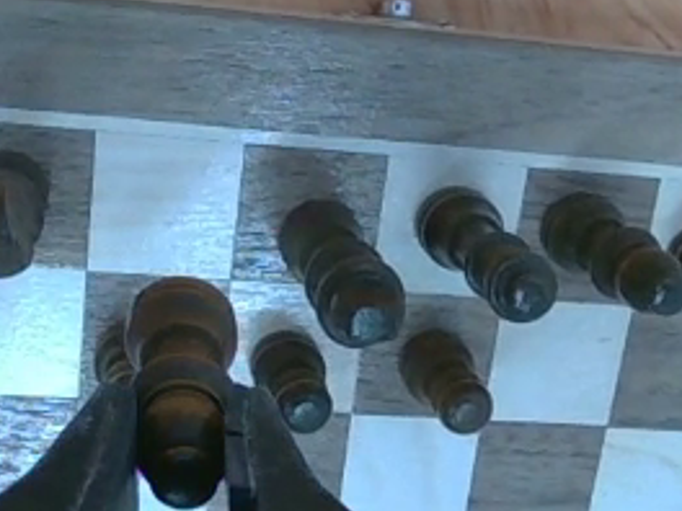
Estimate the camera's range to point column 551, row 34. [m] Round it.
~0.26 m
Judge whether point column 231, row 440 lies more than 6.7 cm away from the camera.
yes
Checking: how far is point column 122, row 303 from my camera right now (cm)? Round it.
~23 cm
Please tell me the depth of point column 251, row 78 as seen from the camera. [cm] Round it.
~23 cm
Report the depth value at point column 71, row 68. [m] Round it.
~0.22 m
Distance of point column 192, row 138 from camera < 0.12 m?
no
